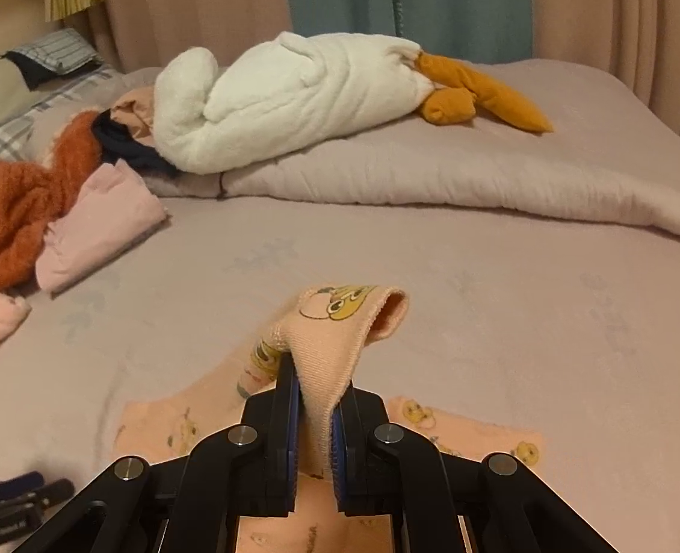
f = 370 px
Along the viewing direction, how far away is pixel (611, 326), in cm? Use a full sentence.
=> Measured from the camera, pixel (611, 326) is 34.7cm away.
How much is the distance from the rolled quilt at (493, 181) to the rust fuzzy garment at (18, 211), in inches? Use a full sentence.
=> The rolled quilt at (493, 181) and the rust fuzzy garment at (18, 211) sit about 31.6in from each other.
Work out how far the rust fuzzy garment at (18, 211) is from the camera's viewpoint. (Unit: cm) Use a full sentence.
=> The depth of the rust fuzzy garment at (18, 211) is 47.7cm.
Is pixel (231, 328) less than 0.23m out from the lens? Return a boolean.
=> false
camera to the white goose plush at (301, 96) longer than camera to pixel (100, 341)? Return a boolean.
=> true
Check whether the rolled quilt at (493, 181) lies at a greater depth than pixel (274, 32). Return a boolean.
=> false
